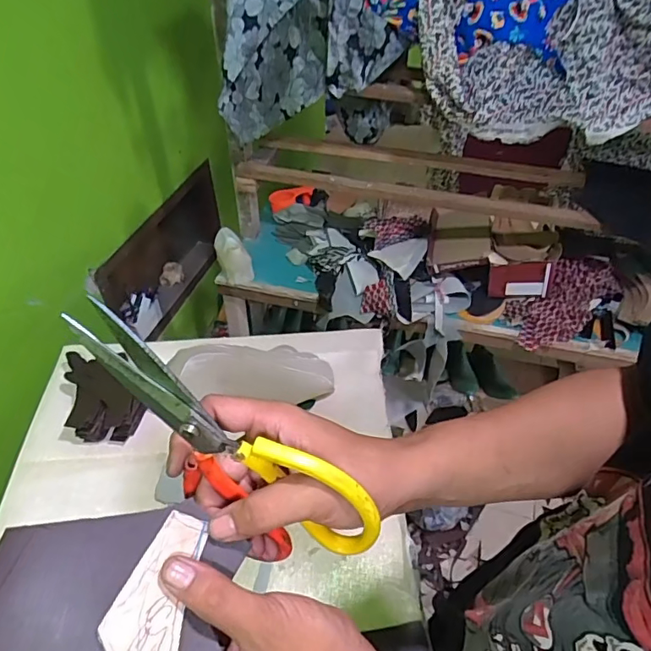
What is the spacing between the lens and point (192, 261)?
5.928 ft

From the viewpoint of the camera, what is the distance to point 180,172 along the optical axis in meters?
1.592

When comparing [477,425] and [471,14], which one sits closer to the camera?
[477,425]

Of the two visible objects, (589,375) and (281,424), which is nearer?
(281,424)

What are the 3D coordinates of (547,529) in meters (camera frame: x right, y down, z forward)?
(0.183, 0.168, 0.421)

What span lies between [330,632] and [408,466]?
4.01 inches

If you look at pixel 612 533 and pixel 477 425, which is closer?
pixel 612 533

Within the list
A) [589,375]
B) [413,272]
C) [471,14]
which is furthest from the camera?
[413,272]

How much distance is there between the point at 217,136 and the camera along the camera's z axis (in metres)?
1.653

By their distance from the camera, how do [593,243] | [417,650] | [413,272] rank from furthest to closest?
[593,243]
[413,272]
[417,650]

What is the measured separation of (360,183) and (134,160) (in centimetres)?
64.9

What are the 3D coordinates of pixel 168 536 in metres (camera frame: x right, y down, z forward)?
(-0.086, 0.116, 0.280)

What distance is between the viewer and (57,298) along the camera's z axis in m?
1.184

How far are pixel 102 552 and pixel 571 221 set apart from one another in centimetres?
105.5

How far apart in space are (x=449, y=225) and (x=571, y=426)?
96.6cm

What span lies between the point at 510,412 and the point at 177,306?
1500 millimetres

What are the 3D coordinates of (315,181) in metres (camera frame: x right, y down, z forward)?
(-0.022, -0.326, 1.156)

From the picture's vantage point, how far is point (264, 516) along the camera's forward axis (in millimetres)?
277

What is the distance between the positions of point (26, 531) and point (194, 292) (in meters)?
1.610

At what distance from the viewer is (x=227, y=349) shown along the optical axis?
0.923 m

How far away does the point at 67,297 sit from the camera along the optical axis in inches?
47.66

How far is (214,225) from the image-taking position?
1.752 m

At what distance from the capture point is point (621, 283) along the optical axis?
1159 mm
